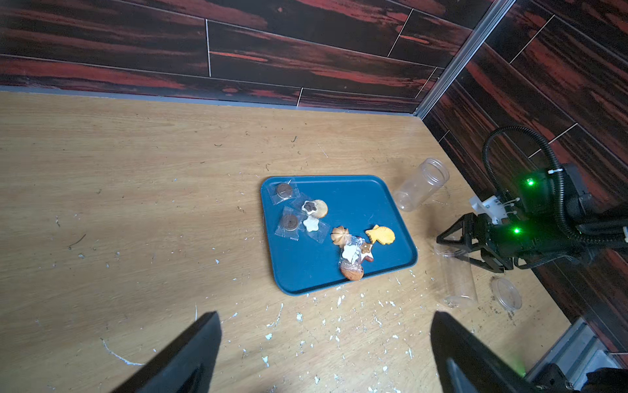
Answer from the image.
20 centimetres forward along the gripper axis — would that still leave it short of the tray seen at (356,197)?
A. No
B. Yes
B. Yes

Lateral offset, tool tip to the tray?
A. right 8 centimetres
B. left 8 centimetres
A. right 8 centimetres

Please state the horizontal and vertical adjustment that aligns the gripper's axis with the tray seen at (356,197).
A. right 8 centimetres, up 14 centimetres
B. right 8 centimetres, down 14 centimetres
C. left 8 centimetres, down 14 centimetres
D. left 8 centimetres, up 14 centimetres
B. right 8 centimetres, down 14 centimetres

